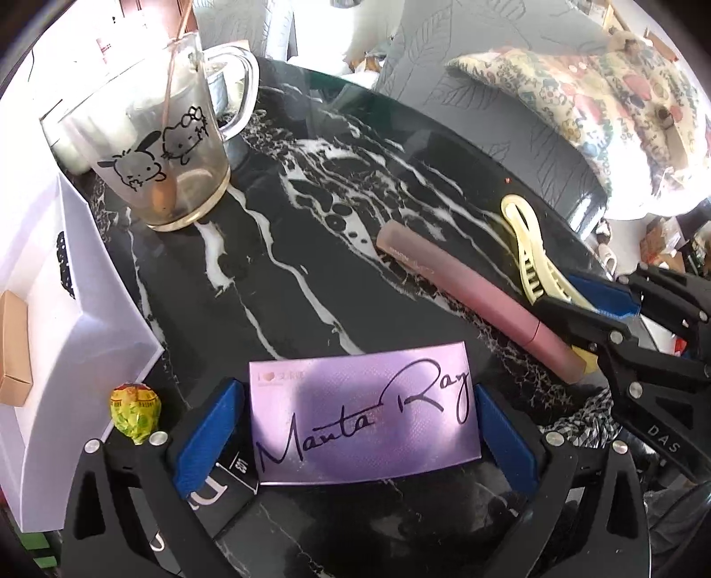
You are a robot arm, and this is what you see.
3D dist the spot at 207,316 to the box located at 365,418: 0.092 m
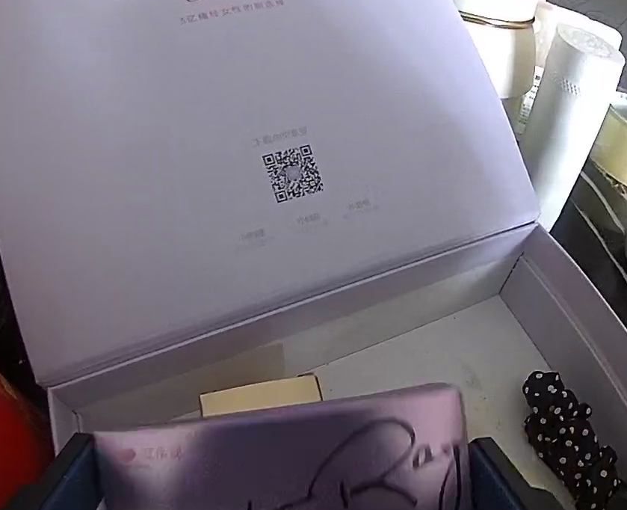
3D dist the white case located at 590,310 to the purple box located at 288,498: 0.160 m
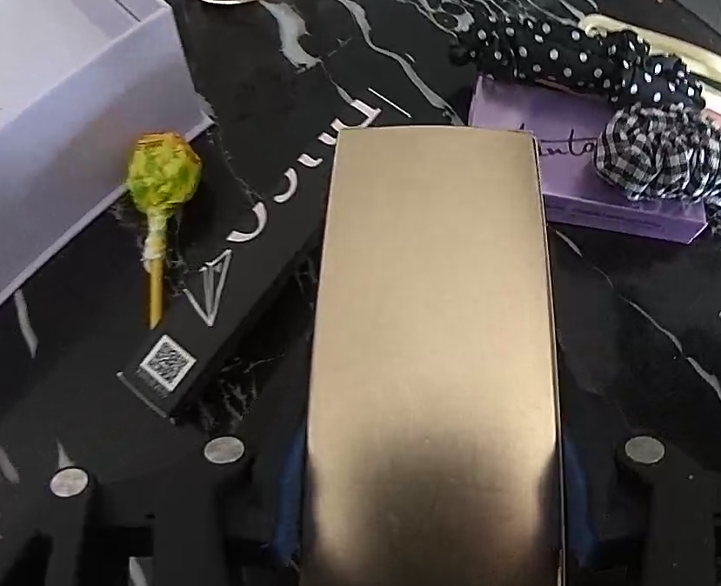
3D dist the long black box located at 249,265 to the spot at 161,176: 0.049 m
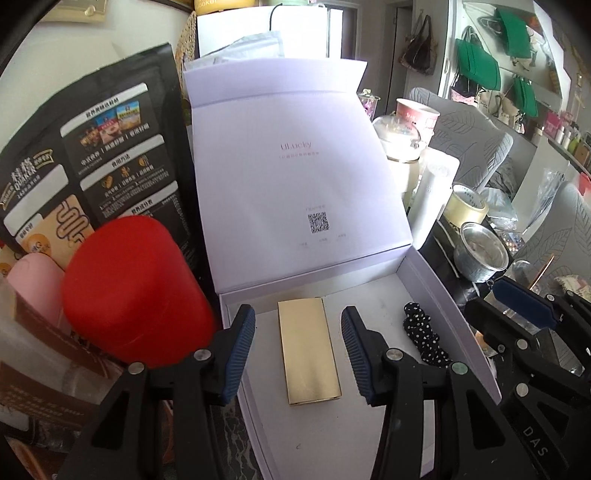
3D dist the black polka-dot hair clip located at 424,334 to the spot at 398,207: 0.147 m
